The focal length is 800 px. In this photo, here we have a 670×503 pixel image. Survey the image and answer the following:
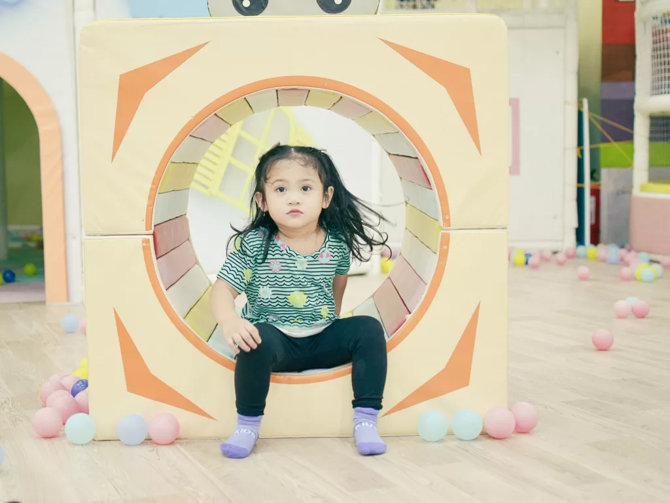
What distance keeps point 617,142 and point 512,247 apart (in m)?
1.17

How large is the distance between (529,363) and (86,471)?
4.75ft

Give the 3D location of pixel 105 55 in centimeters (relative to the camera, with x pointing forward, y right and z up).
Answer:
(174, -50, 42)

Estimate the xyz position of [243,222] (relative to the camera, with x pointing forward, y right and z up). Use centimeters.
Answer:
(409, -47, 15)

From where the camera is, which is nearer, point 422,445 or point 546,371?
point 422,445

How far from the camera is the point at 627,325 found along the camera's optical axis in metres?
3.11

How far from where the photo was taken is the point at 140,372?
179cm

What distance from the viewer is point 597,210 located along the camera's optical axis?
5.81m

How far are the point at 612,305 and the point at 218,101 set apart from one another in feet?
7.83

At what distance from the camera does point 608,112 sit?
19.0ft

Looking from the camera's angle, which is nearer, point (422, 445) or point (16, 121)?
point (422, 445)

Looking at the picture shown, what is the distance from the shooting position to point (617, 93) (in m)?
5.79

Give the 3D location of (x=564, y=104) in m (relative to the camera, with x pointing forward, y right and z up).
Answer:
(5.37, 1.55, 0.99)

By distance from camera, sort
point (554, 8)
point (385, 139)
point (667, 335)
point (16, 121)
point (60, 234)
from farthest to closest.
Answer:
point (16, 121)
point (554, 8)
point (60, 234)
point (667, 335)
point (385, 139)

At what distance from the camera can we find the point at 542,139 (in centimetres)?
540

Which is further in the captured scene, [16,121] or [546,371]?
[16,121]

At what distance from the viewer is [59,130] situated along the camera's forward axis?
3.60 meters

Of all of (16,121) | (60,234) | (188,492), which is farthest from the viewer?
(16,121)

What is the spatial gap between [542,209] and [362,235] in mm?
3712

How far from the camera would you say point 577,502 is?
1.42m

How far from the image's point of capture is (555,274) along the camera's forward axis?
4570 mm

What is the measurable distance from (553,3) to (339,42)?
425 centimetres

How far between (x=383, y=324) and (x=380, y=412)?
482mm
